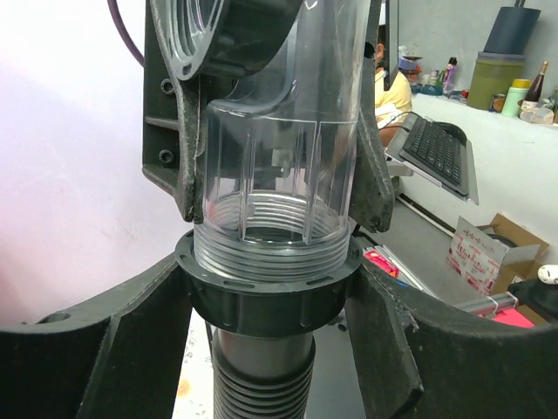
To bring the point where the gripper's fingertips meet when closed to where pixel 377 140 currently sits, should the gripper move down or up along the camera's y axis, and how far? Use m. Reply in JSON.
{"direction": "up", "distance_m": 0.042}

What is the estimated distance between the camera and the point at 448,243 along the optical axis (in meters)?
2.43

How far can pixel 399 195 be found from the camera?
299.7 cm

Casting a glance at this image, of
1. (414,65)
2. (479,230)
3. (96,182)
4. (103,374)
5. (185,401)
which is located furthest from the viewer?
(414,65)

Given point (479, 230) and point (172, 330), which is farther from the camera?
point (479, 230)

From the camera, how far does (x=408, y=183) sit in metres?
2.88

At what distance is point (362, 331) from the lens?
0.11 meters

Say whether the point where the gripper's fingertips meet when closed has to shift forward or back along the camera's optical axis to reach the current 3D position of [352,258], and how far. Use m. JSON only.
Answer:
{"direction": "back", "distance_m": 0.025}

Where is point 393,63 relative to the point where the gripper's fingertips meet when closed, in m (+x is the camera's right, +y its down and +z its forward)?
(0.219, -0.285, 0.458)

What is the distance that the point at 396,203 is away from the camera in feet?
9.70

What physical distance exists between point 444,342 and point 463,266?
234.2 centimetres

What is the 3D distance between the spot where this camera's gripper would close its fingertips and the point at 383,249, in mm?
995

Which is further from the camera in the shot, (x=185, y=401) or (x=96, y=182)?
(x=96, y=182)

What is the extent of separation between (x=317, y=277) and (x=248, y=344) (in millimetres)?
34

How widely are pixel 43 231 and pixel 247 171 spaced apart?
771 mm

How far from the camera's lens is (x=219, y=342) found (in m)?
0.13

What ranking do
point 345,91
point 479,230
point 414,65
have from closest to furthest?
point 345,91, point 479,230, point 414,65

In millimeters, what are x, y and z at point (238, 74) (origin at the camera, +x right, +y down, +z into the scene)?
(-9, -37, 91)

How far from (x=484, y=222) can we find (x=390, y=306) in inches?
98.66

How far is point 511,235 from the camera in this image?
2006 millimetres

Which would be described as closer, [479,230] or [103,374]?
[103,374]

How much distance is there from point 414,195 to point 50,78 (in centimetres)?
271.9

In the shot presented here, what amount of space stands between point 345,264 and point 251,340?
41mm

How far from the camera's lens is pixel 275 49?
87 mm

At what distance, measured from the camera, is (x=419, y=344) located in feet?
0.23

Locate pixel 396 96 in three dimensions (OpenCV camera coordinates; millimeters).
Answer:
(527, -493, 1444)

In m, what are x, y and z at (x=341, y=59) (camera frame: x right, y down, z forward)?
(0.019, -0.042, 0.094)
